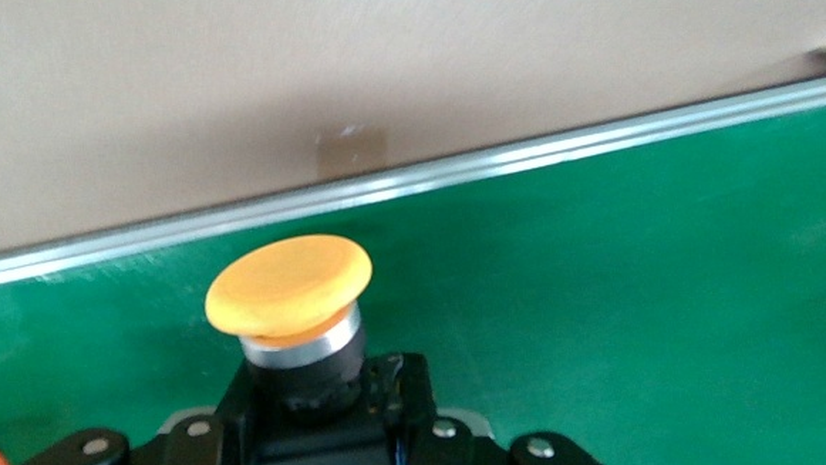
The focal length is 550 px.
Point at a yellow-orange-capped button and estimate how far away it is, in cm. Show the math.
Location: (290, 285)
Edges: (207, 303), (369, 274)
Size in pixels = sqrt((369 - 207)**2 + (303 - 274)**2) = 165 px
Physical size ~ 4.1 cm
Distance from the camera = focal length * physical size / size in pixels = 550 * 4.1 / 165 = 13.7 cm
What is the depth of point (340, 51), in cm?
22.2
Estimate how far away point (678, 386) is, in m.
0.178
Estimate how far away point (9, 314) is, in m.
0.177
